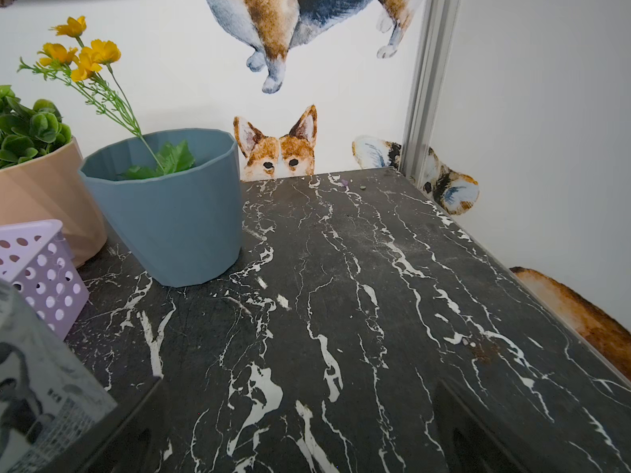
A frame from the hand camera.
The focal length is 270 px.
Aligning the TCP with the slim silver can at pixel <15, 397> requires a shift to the left.
